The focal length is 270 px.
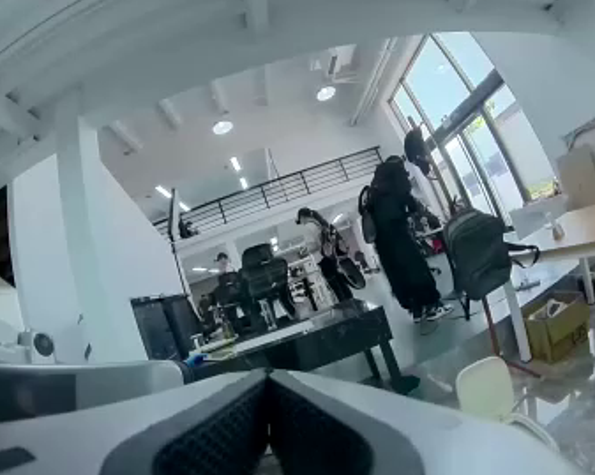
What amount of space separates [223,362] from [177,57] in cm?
199.5

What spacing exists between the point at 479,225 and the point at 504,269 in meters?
0.335

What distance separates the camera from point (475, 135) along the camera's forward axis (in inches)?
184.76

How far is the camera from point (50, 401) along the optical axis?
7.9 centimetres

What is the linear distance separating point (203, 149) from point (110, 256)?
5057mm

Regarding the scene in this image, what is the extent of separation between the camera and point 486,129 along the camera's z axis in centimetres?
440.3

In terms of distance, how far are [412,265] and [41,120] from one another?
3342 mm

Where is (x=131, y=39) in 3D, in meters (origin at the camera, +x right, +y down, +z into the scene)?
(-1.104, -1.377, 1.393)

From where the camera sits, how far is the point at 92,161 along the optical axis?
61.68 inches

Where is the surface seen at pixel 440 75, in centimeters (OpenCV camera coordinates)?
(306.4, -342.5, 488.7)

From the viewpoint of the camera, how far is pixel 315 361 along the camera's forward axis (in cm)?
102.8

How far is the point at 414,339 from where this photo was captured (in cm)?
196.2

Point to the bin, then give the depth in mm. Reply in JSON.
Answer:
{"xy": [491, 389], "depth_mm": 726}

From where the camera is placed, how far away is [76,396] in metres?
0.087

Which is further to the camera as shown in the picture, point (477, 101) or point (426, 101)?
point (426, 101)

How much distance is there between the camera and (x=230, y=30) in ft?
5.366

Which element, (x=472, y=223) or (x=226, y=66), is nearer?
(x=472, y=223)
